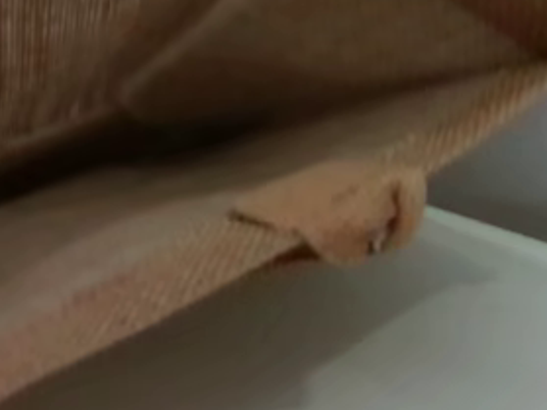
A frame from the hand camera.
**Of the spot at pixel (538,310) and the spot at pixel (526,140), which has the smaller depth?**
The spot at pixel (538,310).

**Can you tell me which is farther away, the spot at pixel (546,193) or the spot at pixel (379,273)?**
The spot at pixel (546,193).

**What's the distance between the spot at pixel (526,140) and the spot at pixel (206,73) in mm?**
146 millimeters.

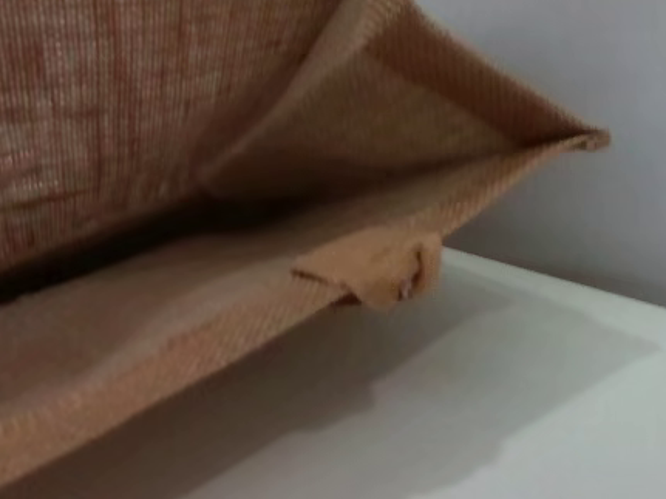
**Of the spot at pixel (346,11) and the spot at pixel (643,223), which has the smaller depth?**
The spot at pixel (346,11).

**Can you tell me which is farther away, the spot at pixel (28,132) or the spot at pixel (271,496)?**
The spot at pixel (28,132).

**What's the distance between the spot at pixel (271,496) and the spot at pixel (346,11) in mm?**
186 millimeters.

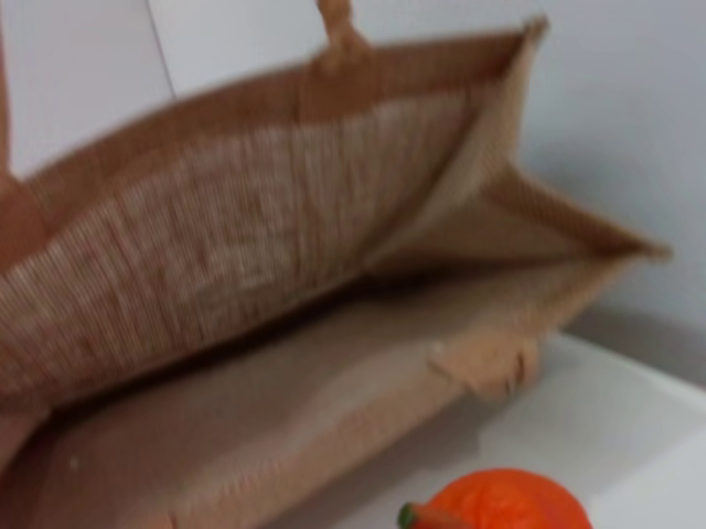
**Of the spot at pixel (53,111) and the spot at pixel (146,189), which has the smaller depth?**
The spot at pixel (146,189).

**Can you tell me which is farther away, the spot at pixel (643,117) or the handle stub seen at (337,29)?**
The spot at pixel (643,117).

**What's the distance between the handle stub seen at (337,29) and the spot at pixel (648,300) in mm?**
282 millimeters.

